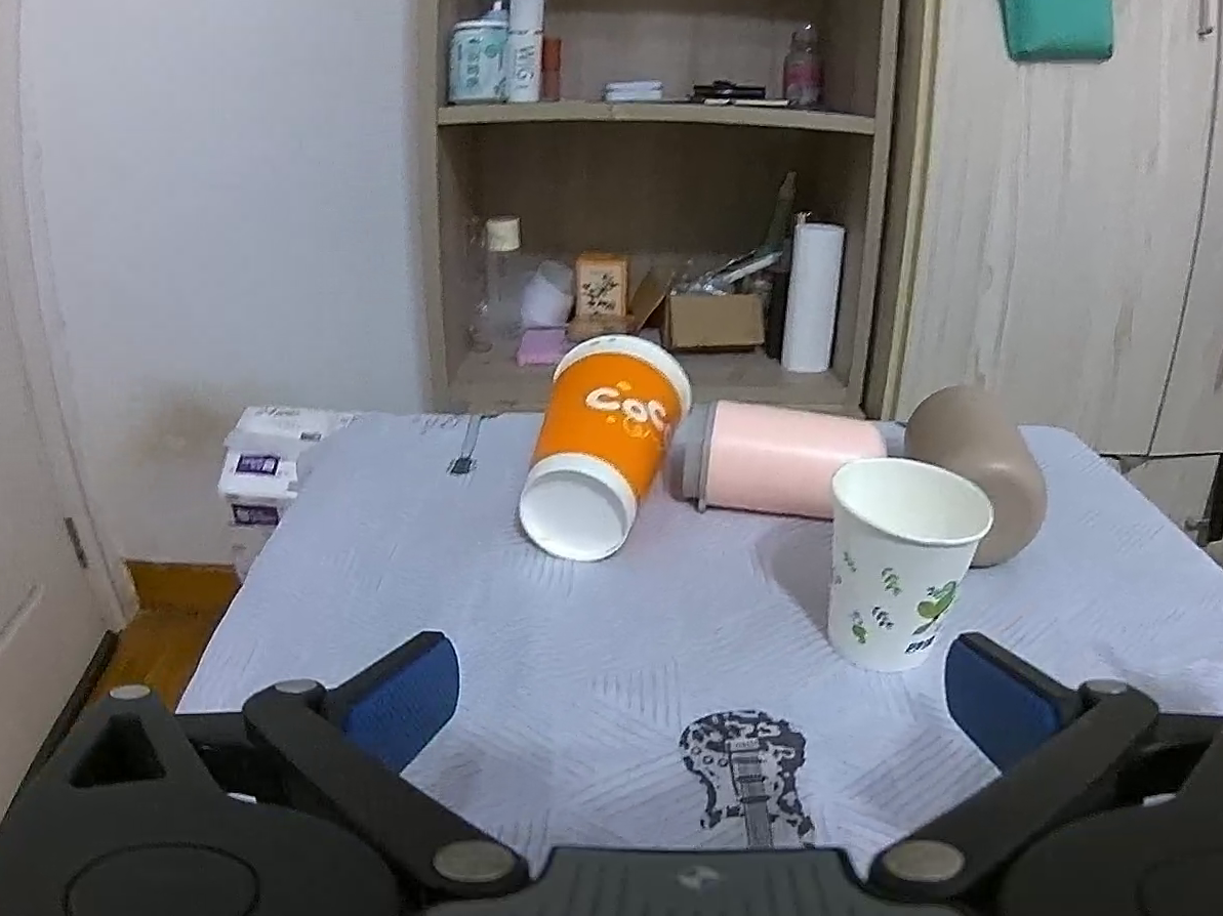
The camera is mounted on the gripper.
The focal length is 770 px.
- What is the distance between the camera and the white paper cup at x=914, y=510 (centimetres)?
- About 34.4cm
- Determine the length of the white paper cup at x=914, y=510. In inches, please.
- About 3.8in
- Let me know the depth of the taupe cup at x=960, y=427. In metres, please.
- About 0.417m
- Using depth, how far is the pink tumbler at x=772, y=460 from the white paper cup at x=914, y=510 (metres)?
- About 0.106m
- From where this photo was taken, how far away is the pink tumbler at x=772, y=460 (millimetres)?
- About 429mm
